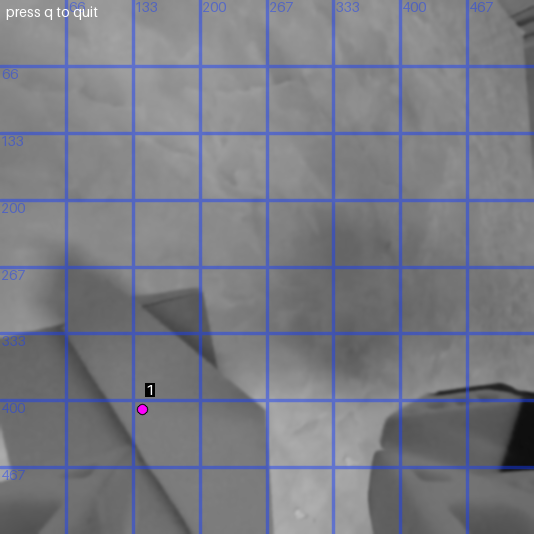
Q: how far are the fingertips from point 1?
The fingertips are 10.3 cm from point 1.
